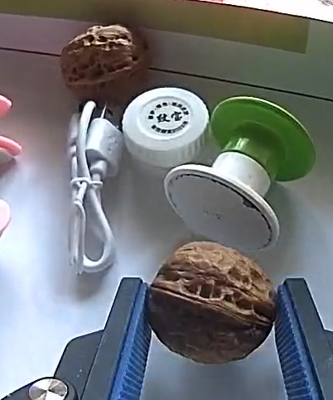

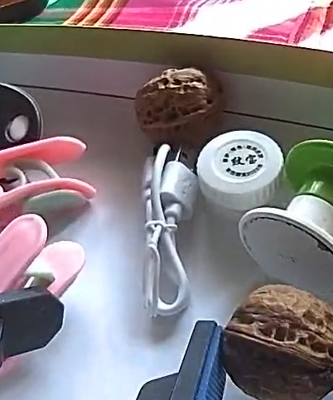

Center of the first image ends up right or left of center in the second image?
right
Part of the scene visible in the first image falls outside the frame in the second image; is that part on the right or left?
right
